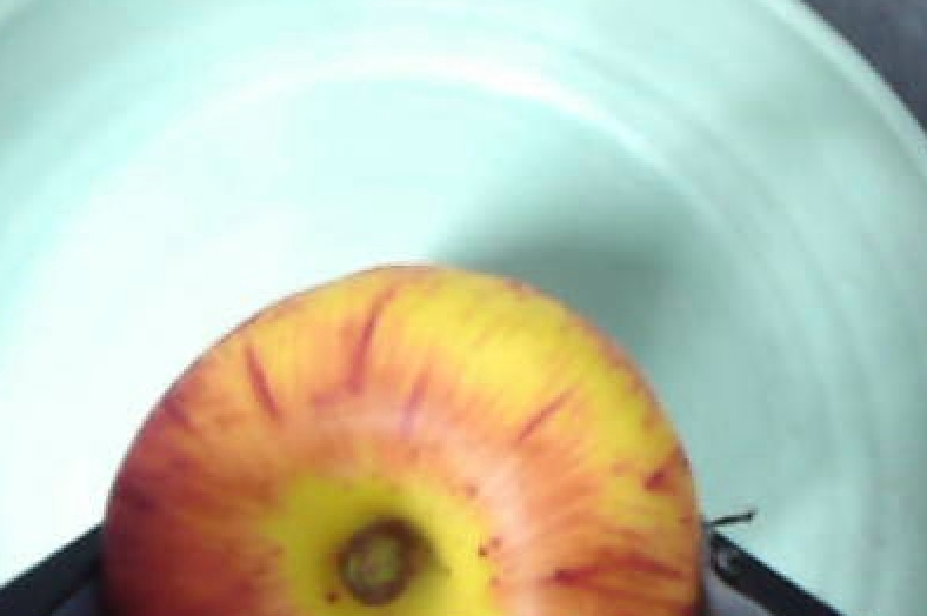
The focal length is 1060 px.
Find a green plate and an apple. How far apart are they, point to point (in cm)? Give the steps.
Green plate: pixel (344, 88), depth ~ 18.4 cm
Apple: pixel (403, 570), depth ~ 10.8 cm
Difference across the image ~ 6.8 cm
Depth difference = 18.4 - 10.8 = 7.6 cm
Straight-line distance = sqrt(difference across the image**2 + depth difference**2) = sqrt(6.8**2 + 7.6**2) = 10.2 cm
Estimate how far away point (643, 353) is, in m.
0.176
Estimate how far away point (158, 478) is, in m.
0.112
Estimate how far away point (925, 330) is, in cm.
15.8
